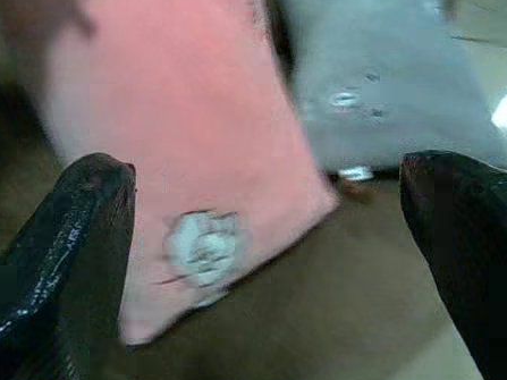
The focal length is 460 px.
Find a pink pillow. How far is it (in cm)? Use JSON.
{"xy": [142, 50], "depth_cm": 38.3}
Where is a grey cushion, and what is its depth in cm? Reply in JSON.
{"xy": [387, 87], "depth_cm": 53.6}
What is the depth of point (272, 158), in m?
0.468
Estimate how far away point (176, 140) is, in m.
0.410
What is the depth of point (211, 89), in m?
0.419
